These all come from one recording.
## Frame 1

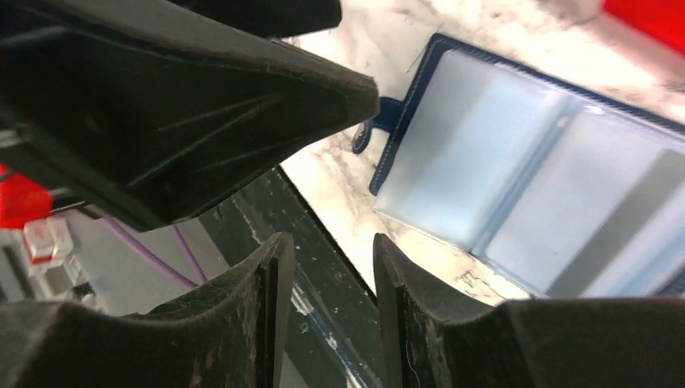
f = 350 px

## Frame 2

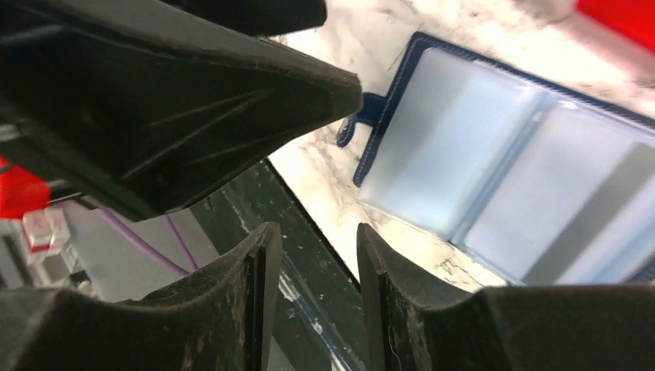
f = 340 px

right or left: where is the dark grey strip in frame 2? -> right
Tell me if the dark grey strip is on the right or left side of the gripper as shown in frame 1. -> right
